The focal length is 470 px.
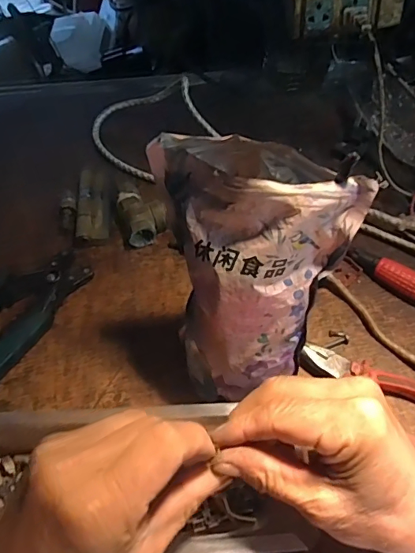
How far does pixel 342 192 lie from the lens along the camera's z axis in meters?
0.249

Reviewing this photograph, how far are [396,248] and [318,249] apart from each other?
213mm

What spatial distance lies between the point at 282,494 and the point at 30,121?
1.671 feet

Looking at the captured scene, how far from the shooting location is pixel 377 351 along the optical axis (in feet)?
1.283

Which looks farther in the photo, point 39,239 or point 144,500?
point 39,239

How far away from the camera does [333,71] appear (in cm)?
56.5

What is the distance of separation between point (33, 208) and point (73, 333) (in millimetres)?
148

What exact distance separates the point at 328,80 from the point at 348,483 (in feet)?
1.633

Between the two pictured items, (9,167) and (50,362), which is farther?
(9,167)

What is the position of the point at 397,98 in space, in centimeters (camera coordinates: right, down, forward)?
(23.0, -21.7, 53.8)

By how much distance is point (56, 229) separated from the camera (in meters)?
0.467

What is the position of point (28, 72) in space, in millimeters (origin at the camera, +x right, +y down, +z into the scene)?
(-532, -612, 1430)

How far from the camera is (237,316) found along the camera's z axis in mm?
291

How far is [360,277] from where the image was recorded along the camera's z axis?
17.10 inches

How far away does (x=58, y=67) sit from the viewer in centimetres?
188.0

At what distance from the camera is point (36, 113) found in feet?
1.938

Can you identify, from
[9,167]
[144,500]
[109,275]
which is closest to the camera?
[144,500]

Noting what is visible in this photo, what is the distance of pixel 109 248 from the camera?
1.490 feet

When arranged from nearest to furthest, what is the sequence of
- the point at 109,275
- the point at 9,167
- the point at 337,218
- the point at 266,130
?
1. the point at 337,218
2. the point at 109,275
3. the point at 9,167
4. the point at 266,130

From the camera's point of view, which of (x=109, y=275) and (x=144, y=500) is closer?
(x=144, y=500)

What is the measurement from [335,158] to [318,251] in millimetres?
296

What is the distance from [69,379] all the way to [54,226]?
16.1 cm

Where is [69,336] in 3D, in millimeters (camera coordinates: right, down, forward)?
(-111, 48, 397)
